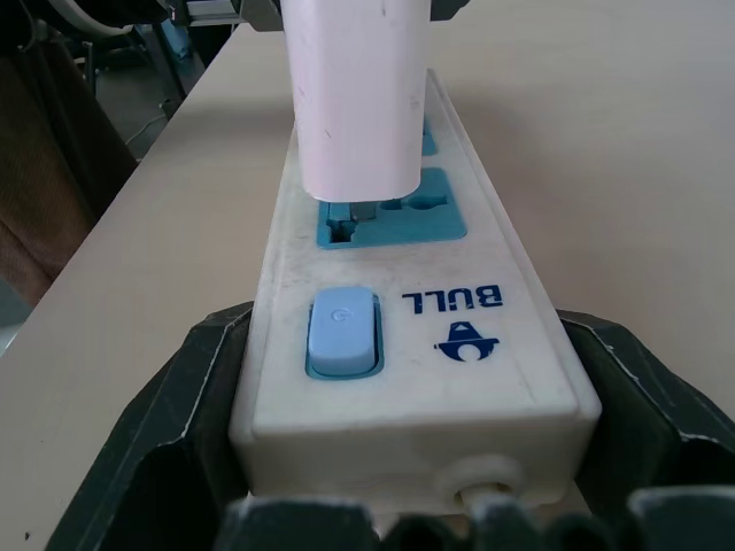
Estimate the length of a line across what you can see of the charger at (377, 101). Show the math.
Real span ~ 2.2 cm
Edge pixels: (293, 101), (424, 101)
Span in the image = 424 - 293 = 131 px
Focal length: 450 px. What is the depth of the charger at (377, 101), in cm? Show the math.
Depth = focal length * real span / span in the image = 450 * 2.2 / 131 = 7.6 cm
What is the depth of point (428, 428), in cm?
6.4
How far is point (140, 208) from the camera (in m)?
0.208
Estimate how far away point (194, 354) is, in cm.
7.1
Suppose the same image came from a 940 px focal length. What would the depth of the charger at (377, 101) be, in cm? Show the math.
Depth = focal length * real span / span in the image = 940 * 2.2 / 131 = 15.8 cm
